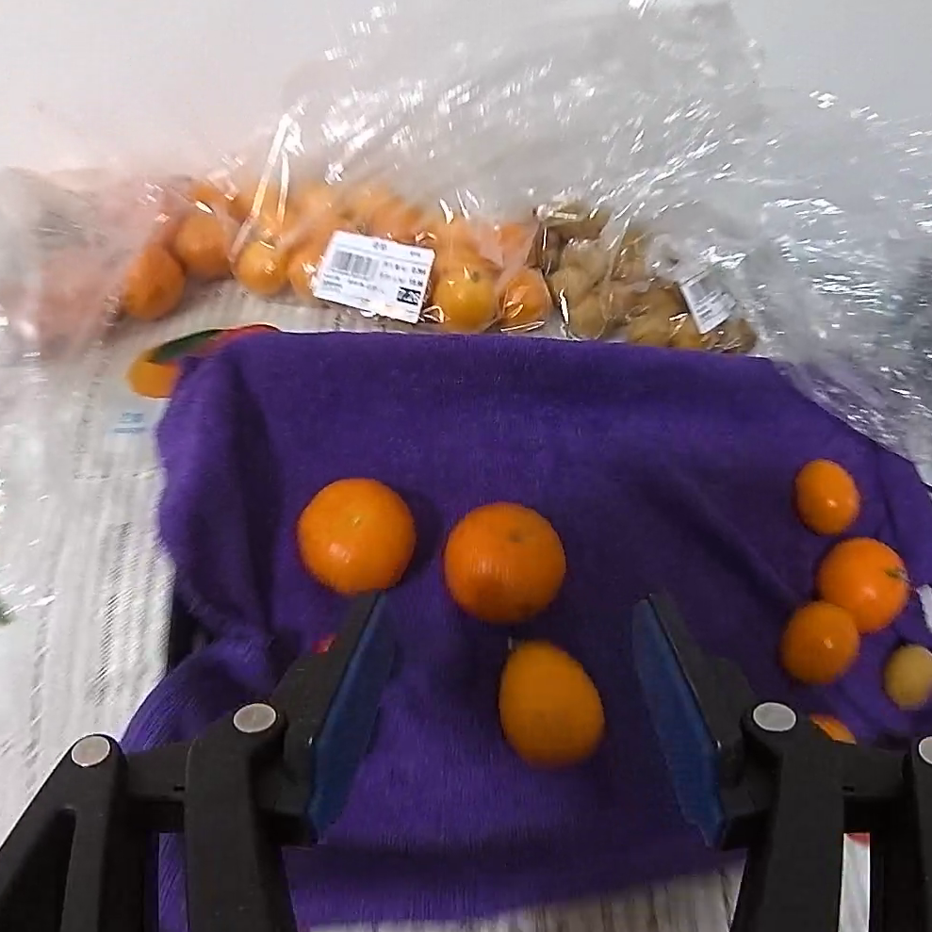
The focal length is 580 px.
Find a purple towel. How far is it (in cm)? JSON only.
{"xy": [524, 408], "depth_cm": 25.4}
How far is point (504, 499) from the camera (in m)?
0.235
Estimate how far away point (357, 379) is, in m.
0.230
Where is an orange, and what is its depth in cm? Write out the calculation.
Pixel: (505, 561)
Edges: (442, 563), (565, 563)
Size in the image = 565 - 442 = 123 px
Real size: about 4.2 cm
Depth = focal length * real size / size in the image = 580 * 4.2 / 123 = 19.8 cm
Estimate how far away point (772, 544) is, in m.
0.244
